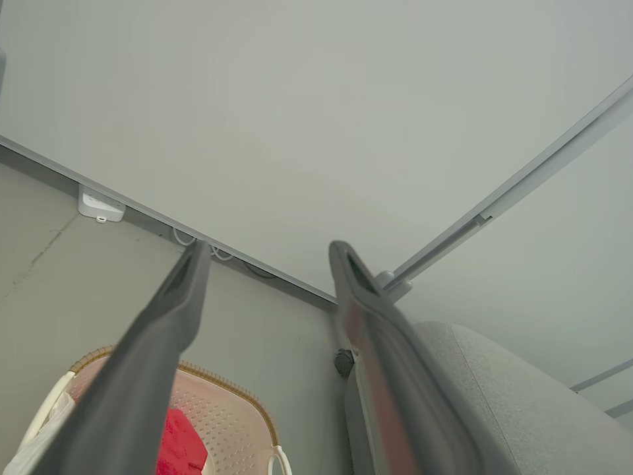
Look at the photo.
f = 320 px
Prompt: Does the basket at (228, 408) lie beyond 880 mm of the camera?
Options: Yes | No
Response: No

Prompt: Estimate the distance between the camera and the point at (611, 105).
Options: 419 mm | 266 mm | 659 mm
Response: 659 mm

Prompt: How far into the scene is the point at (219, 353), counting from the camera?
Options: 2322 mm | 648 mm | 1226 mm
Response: 648 mm

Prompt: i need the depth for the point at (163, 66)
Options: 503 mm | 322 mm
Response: 503 mm

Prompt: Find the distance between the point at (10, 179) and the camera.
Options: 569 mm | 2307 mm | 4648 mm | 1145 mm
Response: 569 mm

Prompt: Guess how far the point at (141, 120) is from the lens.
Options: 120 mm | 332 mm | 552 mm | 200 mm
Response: 552 mm

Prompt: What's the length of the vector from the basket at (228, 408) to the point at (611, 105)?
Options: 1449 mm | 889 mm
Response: 889 mm

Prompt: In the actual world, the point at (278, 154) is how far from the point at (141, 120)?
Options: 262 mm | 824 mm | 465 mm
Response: 262 mm

